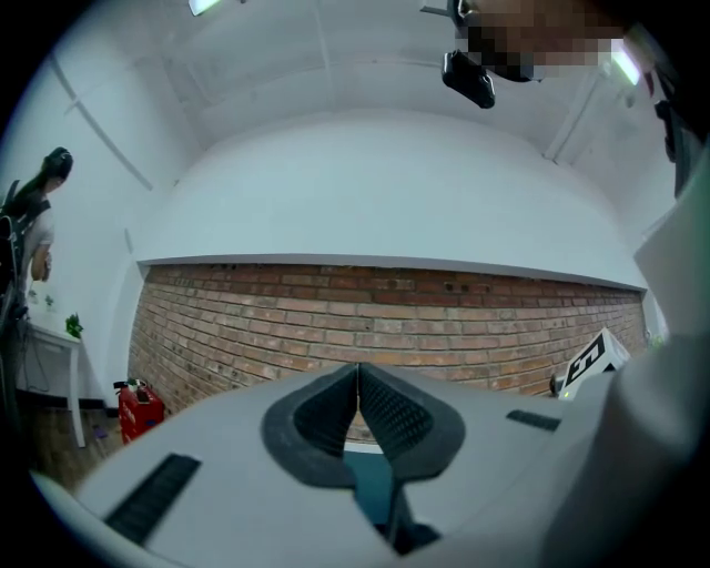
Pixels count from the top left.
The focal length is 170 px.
I'd like the distance from the camera to pixel (269, 277). I need it in mm. Number only.
=> 732
Is pixel (304, 345) more than 1000 millimetres from where the picture was taken? Return a boolean.
=> False
Camera distance of pixel (460, 352)? I need it in mm. Number only.
=> 551
Between pixel (343, 158) and pixel (230, 383), which is at greater depth?
=> pixel (343, 158)
Please determine how far apart pixel (460, 352) and pixel (395, 317) are. I need it in mm. Number only.
=> 290
Check whether the distance from the camera to pixel (350, 293) exceeds 300 millimetres. Return a boolean.
=> True
